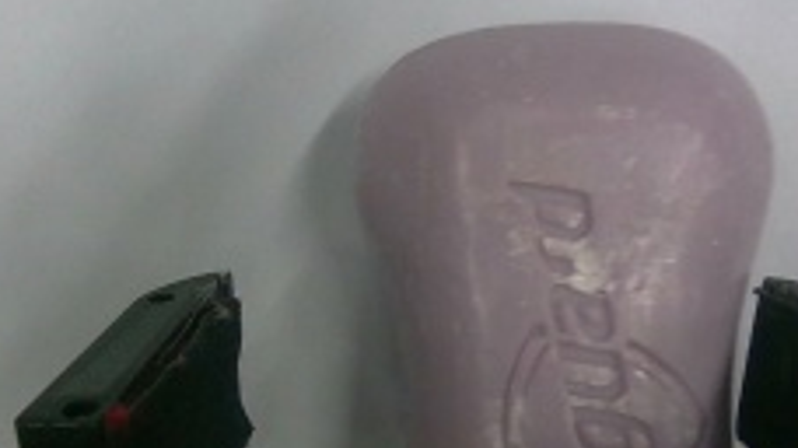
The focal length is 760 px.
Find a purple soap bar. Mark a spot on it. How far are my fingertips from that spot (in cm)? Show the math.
Where the fingertips would meet: at (488, 352), depth ≈ 11.4 cm
Purple soap bar: at (565, 187), depth ≈ 8.1 cm
Forward = object depth − fingertip depth = 8.1 − 11.4 = -3.3 cm
Right of the fingertips ≈ 0.5 cm
Down from the fingertips ≈ -2.0 cm
Total distance = √(forward² + right² + down²) = √((-3.3)² + 0.5² + (-2.0)²) = 3.9 cm
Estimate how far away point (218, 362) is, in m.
0.086
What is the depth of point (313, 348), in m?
0.112
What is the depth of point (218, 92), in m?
0.111
